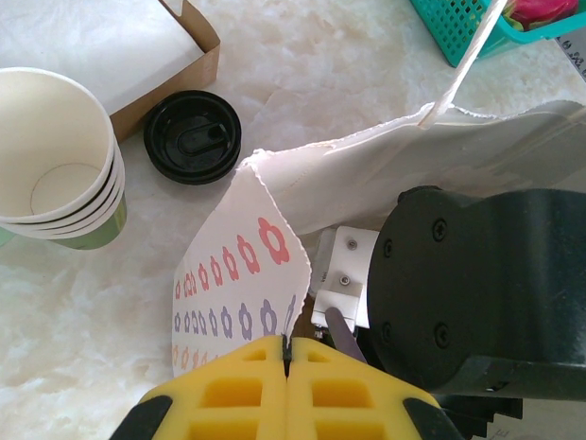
**Distance of the spot at (x=113, y=318) relative to the spot at (x=78, y=388)? [centimetres] Roughly is fine.**
Looks like 6 centimetres.

**camera to the spot at (x=78, y=388) distance pls
[centimetres] Roughly is fine.**
Around 30 centimetres.

**How big is the depth gap between the spot at (x=215, y=82) and the spot at (x=426, y=386)? [centimetres] Roughly is fine.**
Around 31 centimetres deeper.

**Tell me the distance from the viewpoint to the spot at (x=456, y=52). [centimetres] Roughly is fine.**
It's 48 centimetres away.

**In three-dimensional space, how far apart are the spot at (x=215, y=82) and the spot at (x=426, y=386)? [centimetres] Roughly is fine.**
Around 39 centimetres.

**Can you measure the spot at (x=456, y=52) to the spot at (x=56, y=417)? [centimetres] Roughly is fine.**
Somewhere around 58 centimetres.

**Estimate how far from the lens the spot at (x=113, y=318) is. [centimetres] Roughly is fine.**
About 32 centimetres.

